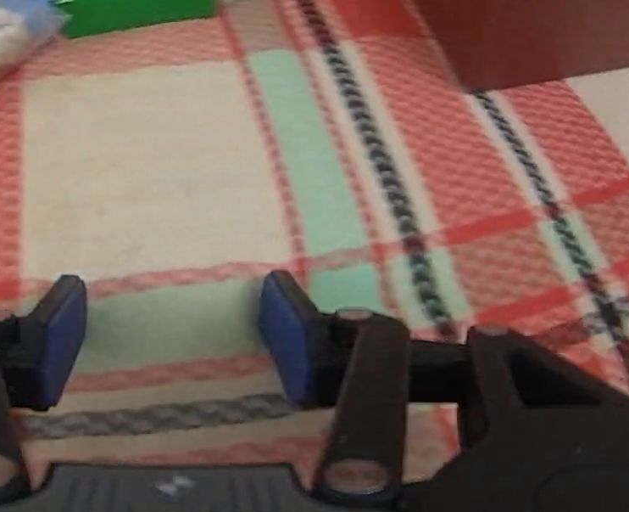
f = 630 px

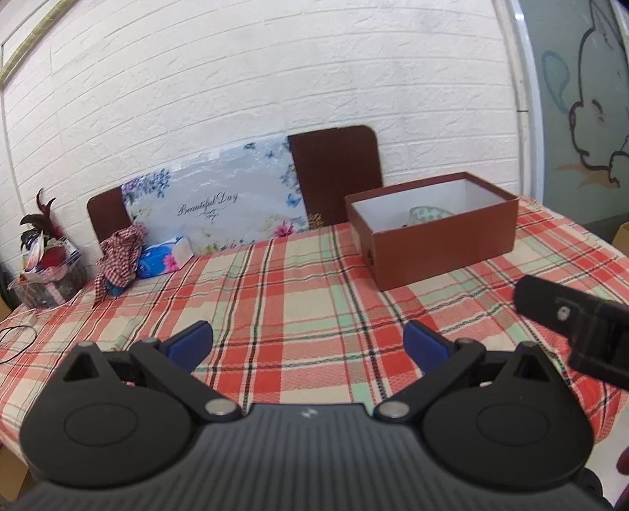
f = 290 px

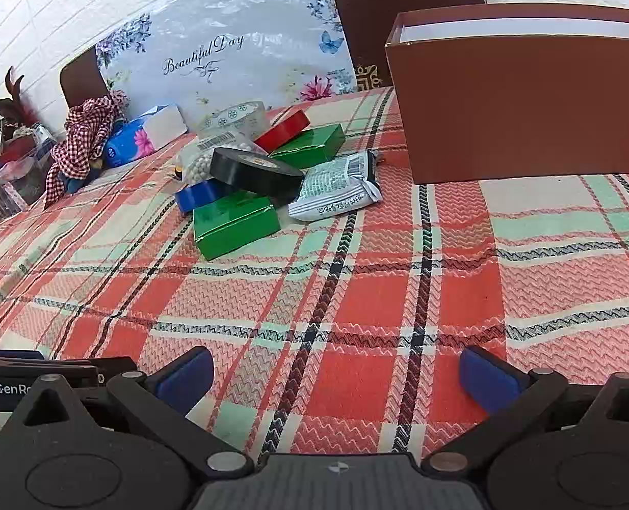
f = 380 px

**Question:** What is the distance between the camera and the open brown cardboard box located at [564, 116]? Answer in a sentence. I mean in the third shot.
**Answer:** From the lens, the open brown cardboard box located at [564, 116] is about 19.0 cm away.

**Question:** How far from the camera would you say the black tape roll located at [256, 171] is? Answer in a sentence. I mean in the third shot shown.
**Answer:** Along the camera's viewing axis, the black tape roll located at [256, 171] is 26.7 cm out.

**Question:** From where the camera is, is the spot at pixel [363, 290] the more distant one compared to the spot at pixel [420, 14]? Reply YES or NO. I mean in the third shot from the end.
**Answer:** NO.

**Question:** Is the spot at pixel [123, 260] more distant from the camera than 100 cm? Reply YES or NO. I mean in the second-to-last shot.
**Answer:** NO.

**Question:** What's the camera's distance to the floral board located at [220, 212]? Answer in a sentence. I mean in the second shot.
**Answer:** Relative to the camera, the floral board located at [220, 212] sits at a depth of 71.1 cm.

